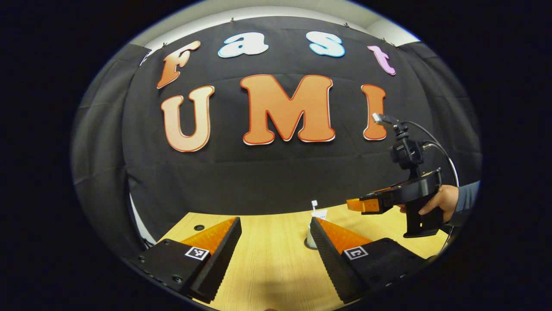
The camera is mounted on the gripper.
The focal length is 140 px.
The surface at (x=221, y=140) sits 533 mm from the camera.
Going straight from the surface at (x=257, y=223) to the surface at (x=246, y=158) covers 340 mm.
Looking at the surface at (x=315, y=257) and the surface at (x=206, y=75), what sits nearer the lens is the surface at (x=315, y=257).
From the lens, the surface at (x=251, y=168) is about 565 mm away.
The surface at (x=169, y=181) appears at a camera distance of 552 mm.
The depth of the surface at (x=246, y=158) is 554 mm.
